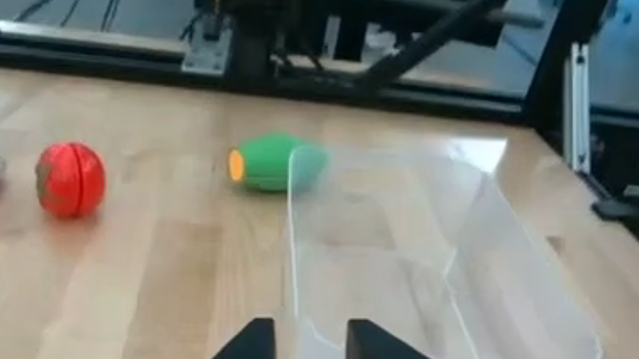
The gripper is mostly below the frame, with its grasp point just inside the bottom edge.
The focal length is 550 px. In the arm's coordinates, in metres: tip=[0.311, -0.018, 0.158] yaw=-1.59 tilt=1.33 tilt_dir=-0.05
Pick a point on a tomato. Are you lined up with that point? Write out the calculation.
Tomato: at (70, 179)
Where the gripper would land if lowered straight down: below the image
Gap right in the image ≈ -0.135 m
Gap up in the image ≈ 0.270 m
Image right, in the arm's axes = (cos(yaw), sin(yaw)) = (cos(-1.59), sin(-1.59)) = (-0.019, -1.000)
Image up, in the arm's axes = (-sin(yaw), cos(yaw)) = (1.000, -0.019)
Move = gap right × image right + gap up × image up = -0.135 × (-0.019, -1.000) + 0.270 × (1.000, -0.019) = (0.273, 0.130) m
Goal = tip + move = (0.311, -0.018) + (0.273, 0.130) = (0.584, 0.112) m
Distance to move = √(0.273² + 0.130²) = 0.302 m
Lined up (within 0.02 m)? 0.302 ≥ 0.02, so no
